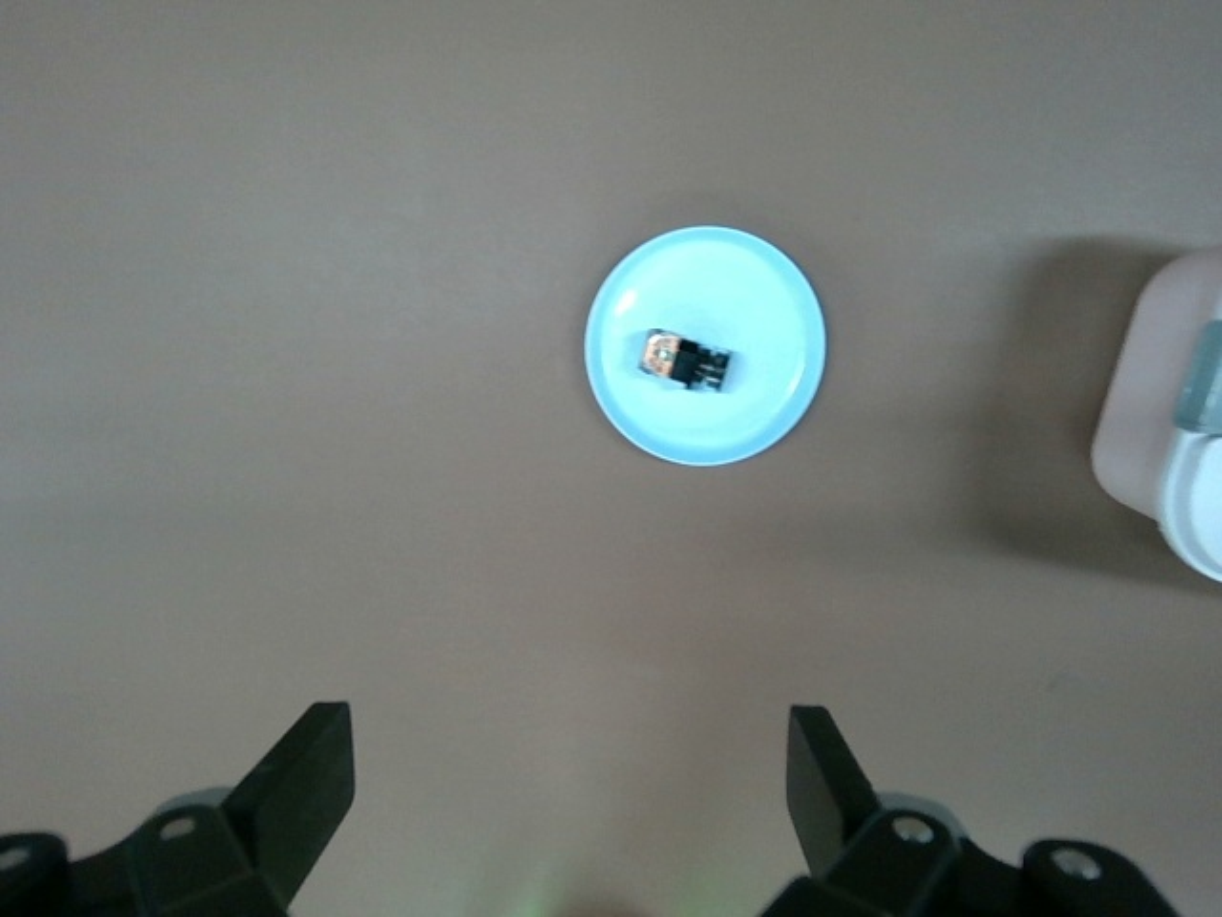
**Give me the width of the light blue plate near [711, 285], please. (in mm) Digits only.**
189

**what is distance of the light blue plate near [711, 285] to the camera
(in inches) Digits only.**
23.0

